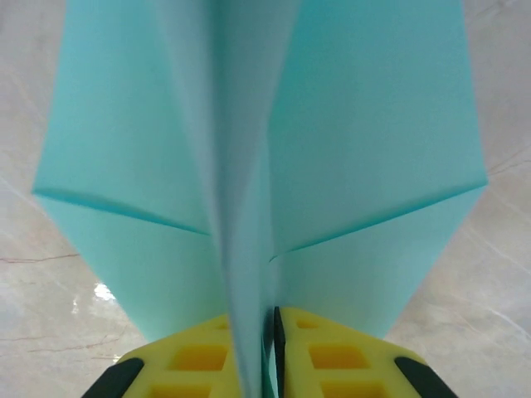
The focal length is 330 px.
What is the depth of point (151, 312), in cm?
9.2
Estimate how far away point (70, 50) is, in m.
0.068
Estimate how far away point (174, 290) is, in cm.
8.9
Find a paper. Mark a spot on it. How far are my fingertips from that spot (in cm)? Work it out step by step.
Where the fingertips would meet: at (266, 323), depth ~ 9.3 cm
Paper: at (250, 157), depth ~ 7.3 cm
Forward = object depth - fingertip depth = 7.3 - 9.3 = -2.0 cm
Right of the fingertips ~ -0.4 cm
Down from the fingertips ~ -4.5 cm
Straight-line distance = sqrt(forward**2 + right**2 + down**2) = sqrt((-2.0)**2 + (-0.4)**2 + (-4.5)**2) = 4.9 cm
